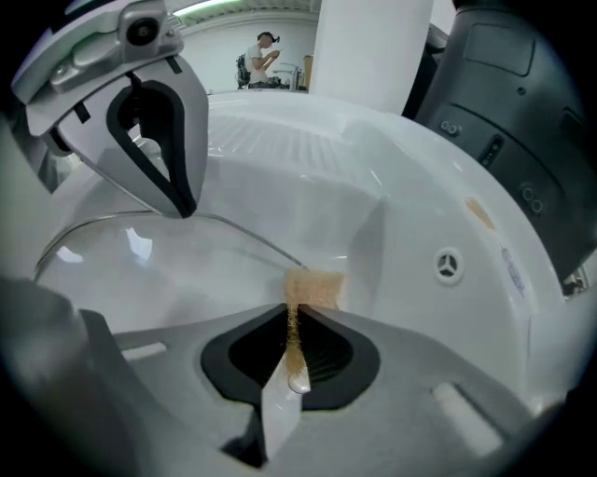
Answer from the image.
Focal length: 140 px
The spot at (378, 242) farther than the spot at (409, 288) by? approximately 1.9 in
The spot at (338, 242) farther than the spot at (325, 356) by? approximately 4.6 in
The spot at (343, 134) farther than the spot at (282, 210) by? approximately 2.5 in
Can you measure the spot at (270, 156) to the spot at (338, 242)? approximately 5.4 in
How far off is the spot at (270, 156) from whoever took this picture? approximately 5.9 in
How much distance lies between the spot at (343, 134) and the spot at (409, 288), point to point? approximately 10.4 in
